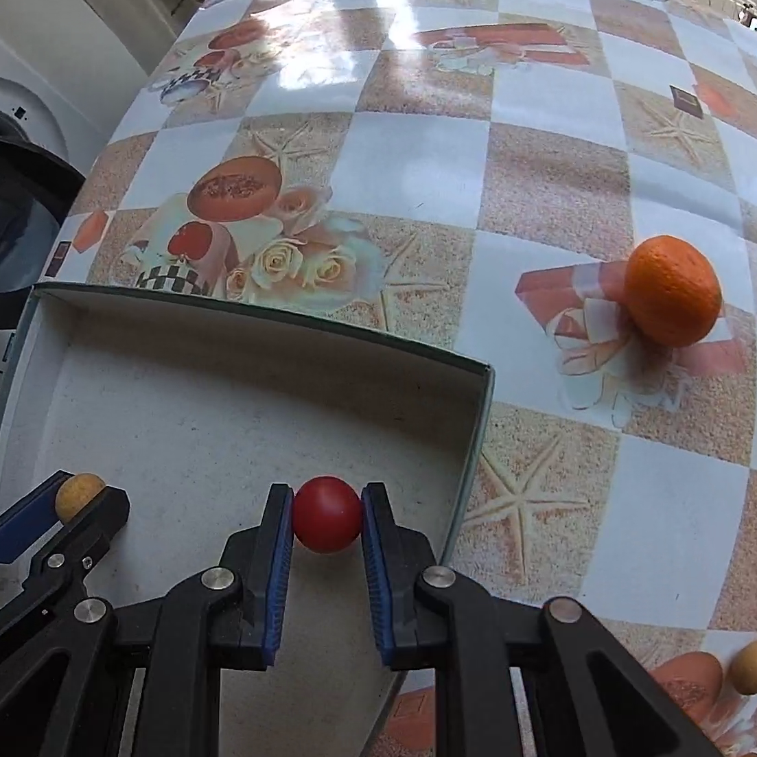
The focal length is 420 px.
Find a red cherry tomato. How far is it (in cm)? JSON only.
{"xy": [324, 506], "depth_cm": 11.1}
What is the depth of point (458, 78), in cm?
16.2
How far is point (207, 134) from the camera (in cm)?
20.3
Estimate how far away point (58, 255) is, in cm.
22.5
